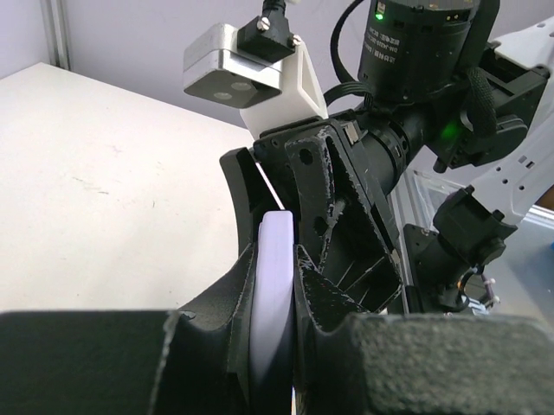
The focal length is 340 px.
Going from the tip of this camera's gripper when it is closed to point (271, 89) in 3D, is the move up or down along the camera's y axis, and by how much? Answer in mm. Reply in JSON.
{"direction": "up", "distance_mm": 80}

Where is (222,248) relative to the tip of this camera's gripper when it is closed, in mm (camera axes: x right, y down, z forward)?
(-73, 30, 302)

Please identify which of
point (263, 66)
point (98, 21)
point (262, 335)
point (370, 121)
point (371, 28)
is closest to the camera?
point (262, 335)

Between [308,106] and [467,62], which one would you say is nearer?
[308,106]

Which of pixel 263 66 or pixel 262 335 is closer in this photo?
pixel 262 335

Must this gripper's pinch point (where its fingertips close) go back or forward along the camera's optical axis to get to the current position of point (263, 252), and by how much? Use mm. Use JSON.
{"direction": "back", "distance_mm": 35}

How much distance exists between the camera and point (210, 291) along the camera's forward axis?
0.305 feet

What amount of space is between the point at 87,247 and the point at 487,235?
1.601 feet

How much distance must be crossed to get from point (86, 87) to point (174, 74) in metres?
0.17

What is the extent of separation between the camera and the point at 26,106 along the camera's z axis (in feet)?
1.81

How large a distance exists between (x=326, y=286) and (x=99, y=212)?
42.0 centimetres

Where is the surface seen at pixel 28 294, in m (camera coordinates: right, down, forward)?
(-0.252, 0.082, 0.338)

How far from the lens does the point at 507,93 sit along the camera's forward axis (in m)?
0.23

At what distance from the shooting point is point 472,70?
211 millimetres

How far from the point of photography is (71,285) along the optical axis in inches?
14.05

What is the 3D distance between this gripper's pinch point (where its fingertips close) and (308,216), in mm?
28

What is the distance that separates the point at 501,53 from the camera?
250mm

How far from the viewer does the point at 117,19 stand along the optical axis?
0.65m

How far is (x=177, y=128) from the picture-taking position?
627 mm

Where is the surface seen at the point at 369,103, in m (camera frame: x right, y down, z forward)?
(0.058, -0.071, 0.218)

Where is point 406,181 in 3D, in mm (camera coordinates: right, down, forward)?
(272, -66, 723)

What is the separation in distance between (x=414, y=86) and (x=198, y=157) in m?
0.44

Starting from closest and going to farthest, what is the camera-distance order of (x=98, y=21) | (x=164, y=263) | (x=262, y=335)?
(x=262, y=335) < (x=164, y=263) < (x=98, y=21)

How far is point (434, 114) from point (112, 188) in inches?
16.53

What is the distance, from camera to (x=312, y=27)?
61.3 cm

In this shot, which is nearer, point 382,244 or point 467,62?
point 382,244

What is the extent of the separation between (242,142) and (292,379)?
0.59 meters
